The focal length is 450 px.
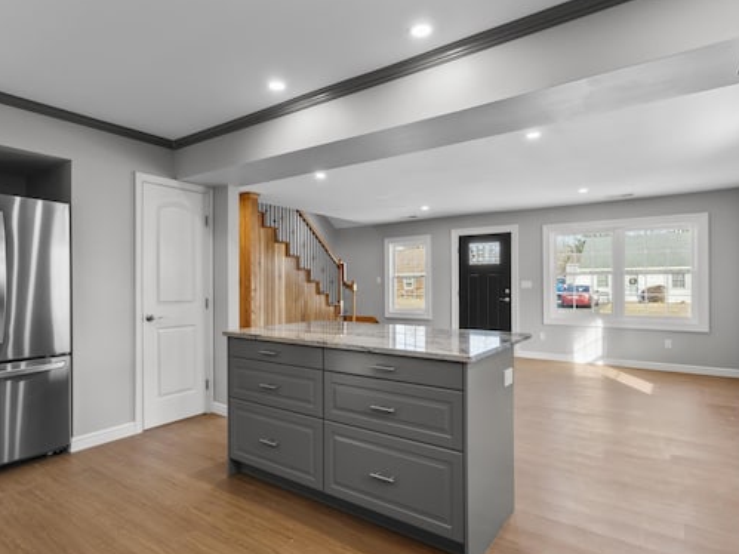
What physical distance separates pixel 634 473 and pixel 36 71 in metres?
4.53

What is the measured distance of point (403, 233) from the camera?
29.1 ft

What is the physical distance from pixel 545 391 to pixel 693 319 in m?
2.72

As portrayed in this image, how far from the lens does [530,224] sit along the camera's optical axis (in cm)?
748

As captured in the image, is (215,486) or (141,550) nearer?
(141,550)

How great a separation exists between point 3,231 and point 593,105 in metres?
3.73

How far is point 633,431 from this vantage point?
12.5 feet

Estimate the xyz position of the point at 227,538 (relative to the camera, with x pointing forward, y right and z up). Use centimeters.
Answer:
(217, -71, -130)

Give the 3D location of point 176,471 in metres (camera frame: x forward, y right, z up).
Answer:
(2.94, -1.30, -1.31)

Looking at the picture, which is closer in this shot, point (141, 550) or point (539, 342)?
point (141, 550)

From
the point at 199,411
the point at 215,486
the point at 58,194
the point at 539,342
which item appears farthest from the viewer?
the point at 539,342

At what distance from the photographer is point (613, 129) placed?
12.1ft

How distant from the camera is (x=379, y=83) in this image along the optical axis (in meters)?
2.74

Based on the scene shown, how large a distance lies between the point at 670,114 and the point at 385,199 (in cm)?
372

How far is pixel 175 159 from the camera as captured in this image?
4.05 m

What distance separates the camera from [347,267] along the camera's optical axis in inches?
377

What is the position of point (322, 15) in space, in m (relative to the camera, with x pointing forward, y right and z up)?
(2.16, -0.23, 1.25)

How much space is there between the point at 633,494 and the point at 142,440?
3.50m

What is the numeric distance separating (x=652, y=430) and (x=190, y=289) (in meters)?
4.24

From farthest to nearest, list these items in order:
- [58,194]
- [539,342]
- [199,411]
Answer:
1. [539,342]
2. [199,411]
3. [58,194]

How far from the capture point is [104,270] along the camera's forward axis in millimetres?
3534

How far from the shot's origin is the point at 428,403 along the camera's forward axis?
2061mm

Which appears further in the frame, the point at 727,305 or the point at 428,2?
the point at 727,305
